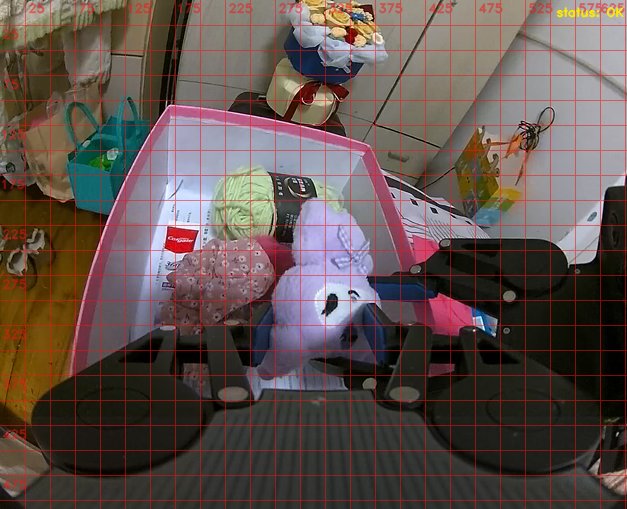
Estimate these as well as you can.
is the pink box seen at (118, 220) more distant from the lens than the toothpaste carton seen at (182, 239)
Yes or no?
no
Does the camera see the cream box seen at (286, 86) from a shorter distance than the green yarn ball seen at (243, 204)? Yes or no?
no
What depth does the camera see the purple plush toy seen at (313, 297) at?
14.5 centimetres
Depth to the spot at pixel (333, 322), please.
14.2 centimetres
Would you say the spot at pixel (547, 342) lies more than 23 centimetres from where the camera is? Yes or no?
no
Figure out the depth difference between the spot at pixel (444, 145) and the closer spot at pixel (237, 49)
42.7 centimetres
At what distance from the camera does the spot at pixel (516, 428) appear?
4.0 centimetres
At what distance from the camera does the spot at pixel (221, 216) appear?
24.0 centimetres
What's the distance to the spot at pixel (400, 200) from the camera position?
47.0 centimetres
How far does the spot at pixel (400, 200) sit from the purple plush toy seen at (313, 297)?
36.7 centimetres
